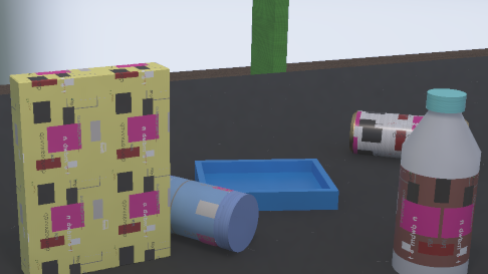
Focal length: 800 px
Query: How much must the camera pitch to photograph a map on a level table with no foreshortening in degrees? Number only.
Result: 73
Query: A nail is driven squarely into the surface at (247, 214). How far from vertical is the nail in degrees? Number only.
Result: 90
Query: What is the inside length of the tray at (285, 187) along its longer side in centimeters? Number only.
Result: 13
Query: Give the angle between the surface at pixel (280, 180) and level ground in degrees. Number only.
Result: 0
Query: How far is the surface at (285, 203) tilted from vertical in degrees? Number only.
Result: 0
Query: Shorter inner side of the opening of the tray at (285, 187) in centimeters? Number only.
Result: 9
